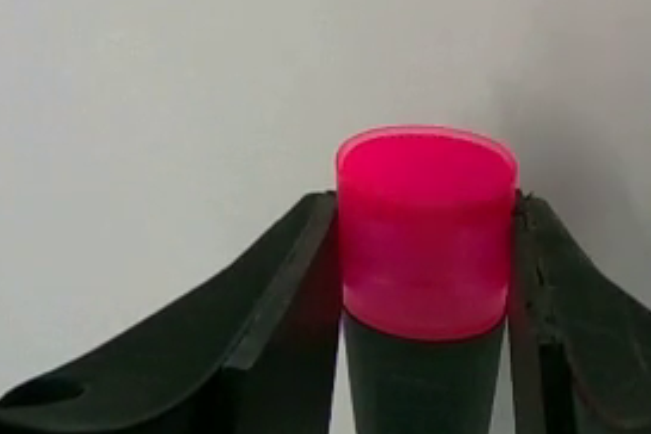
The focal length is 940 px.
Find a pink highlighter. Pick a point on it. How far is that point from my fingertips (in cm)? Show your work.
Where the fingertips would meet: pixel (419, 222), depth: about 14.9 cm
Pink highlighter: pixel (423, 194), depth: about 13.0 cm
Forward = object depth - fingertip depth = 13.0 - 14.9 = -1.9 cm
Right of the fingertips: about 0.1 cm
Down from the fingertips: about -0.6 cm
Straight-line distance = sqrt(forward^2 + right^2 + down^2) = sqrt((-1.9)^2 + 0.1^2 + (-0.6)^2) = 2.0 cm
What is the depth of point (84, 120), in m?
0.23
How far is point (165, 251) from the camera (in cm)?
23.9
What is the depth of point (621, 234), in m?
0.19
